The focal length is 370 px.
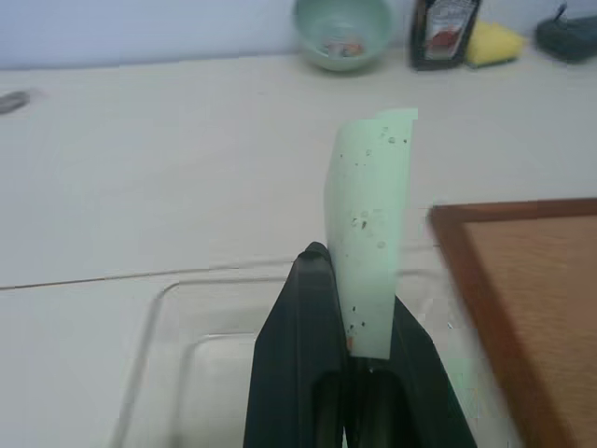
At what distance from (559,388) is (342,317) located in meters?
0.190

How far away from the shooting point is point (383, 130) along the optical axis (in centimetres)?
7.1

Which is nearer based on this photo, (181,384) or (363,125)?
(363,125)

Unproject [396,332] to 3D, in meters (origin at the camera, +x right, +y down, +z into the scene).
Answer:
(0.017, 0.018, 0.064)

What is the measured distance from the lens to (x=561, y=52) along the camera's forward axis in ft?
1.582

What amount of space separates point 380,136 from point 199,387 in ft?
0.591

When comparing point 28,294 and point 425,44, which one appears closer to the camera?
point 28,294

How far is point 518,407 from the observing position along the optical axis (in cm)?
18.4

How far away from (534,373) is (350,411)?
18.4 cm

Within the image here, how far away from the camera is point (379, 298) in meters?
0.065

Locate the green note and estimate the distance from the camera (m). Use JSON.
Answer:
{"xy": [370, 224], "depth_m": 0.068}

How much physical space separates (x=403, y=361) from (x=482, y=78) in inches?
19.65

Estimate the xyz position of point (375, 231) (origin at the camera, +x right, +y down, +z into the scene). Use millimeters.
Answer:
(14, 1, 68)

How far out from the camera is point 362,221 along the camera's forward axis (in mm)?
69

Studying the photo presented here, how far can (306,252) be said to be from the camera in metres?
0.085

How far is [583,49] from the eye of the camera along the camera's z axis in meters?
0.467

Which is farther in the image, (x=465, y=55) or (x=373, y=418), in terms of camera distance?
(x=465, y=55)

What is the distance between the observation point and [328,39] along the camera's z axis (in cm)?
46.5
